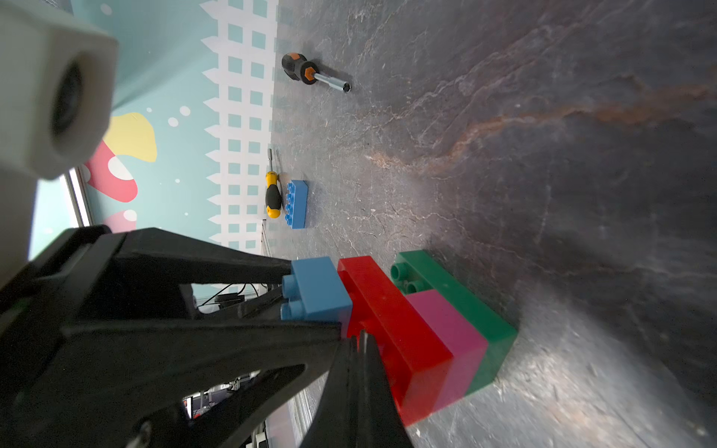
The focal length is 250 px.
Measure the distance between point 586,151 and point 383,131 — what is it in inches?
5.19

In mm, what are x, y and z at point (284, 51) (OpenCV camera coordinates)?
(-140, -315, 512)

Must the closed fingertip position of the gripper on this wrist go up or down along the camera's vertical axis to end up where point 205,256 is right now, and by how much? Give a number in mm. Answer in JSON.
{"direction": "up", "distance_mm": 34}

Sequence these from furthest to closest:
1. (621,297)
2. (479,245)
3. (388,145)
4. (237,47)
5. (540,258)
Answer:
1. (237,47)
2. (388,145)
3. (479,245)
4. (540,258)
5. (621,297)

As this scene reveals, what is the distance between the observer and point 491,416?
0.393 feet

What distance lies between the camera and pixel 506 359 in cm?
11.3

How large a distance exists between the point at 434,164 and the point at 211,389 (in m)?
0.143

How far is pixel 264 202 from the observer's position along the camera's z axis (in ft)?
2.588

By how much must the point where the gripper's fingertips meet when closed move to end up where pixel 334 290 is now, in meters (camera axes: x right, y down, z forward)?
(-0.009, -0.022, 0.011)

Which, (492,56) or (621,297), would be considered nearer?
(621,297)

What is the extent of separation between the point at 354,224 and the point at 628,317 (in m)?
0.189

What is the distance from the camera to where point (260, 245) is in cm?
84.9

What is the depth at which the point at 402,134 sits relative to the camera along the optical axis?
0.177 metres

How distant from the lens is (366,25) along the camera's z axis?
0.714 feet

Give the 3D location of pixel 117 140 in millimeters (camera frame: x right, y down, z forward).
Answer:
(-549, -166, 582)

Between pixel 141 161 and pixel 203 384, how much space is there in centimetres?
73.3

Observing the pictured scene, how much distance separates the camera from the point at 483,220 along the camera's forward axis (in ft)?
0.401

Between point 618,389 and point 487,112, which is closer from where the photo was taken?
point 618,389

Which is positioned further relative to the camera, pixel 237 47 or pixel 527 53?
pixel 237 47

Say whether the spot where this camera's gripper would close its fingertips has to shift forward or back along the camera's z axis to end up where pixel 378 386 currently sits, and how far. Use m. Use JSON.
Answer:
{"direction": "back", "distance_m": 0.026}

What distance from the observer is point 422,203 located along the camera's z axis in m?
0.160

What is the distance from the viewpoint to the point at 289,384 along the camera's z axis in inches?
4.13

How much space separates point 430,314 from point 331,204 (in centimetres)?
20.4

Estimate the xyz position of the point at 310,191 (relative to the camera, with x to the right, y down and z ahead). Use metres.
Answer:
(-0.063, -0.035, 0.369)

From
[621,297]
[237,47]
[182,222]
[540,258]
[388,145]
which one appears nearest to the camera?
[621,297]

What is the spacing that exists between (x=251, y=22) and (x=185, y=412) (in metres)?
0.714

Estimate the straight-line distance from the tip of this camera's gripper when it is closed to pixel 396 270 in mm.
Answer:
68
